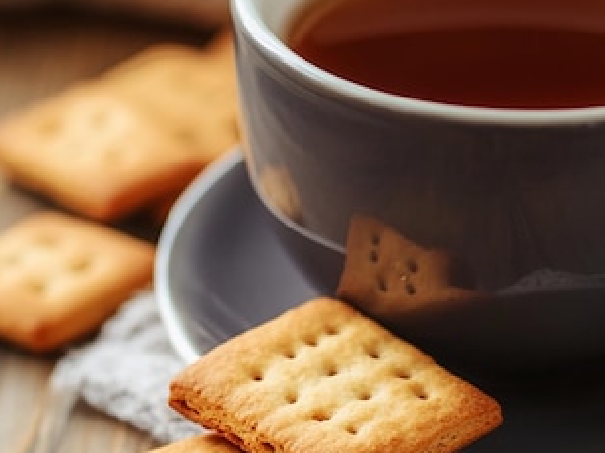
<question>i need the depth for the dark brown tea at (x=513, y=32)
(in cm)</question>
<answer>44.9</answer>
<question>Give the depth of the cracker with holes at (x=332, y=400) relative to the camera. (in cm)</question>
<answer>40.2</answer>
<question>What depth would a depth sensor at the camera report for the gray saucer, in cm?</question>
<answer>41.9</answer>
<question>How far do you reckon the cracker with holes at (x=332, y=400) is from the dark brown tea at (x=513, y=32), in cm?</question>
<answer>8.9</answer>
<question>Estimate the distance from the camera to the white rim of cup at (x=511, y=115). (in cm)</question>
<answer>38.5</answer>
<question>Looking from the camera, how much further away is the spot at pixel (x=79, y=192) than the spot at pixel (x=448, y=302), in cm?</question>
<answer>8.7</answer>
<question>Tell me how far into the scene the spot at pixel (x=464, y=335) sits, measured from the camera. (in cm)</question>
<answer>41.7</answer>
